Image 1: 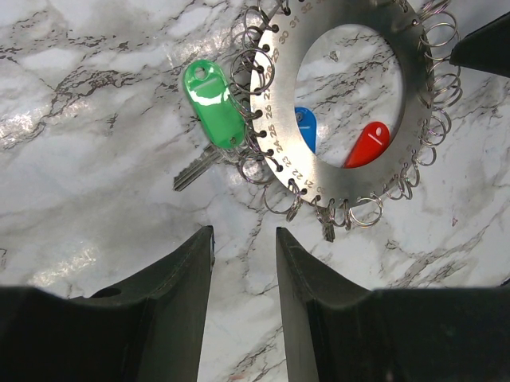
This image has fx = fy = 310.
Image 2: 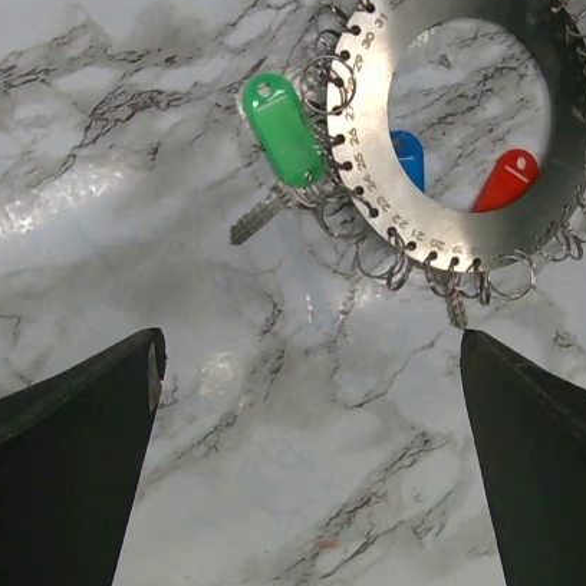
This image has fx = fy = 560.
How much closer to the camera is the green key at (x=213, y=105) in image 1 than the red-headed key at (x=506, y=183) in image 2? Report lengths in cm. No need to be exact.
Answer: 10 cm
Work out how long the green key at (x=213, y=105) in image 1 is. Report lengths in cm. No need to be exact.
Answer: roughly 5 cm
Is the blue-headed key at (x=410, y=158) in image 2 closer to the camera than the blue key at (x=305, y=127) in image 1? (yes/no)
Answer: no
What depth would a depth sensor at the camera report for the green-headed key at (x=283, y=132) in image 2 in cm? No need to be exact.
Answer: roughly 23 cm
